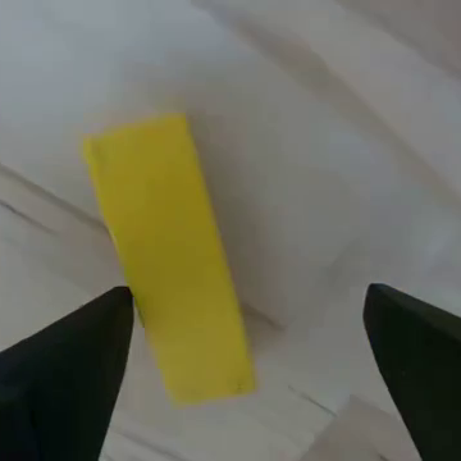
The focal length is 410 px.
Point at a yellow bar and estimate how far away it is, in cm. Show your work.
Location: (167, 256)
Edges: (131, 123), (211, 398)
Span in the image = √((211 − 131)² + (398 − 123)²) = 286 px
Actual span ≈ 7.6 cm
Depth = focal length × actual span / span in the image = 410 × 7.6 / 286 = 10.9 cm
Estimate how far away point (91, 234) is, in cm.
11.9
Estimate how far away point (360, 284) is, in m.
0.122
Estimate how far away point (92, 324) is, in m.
0.080
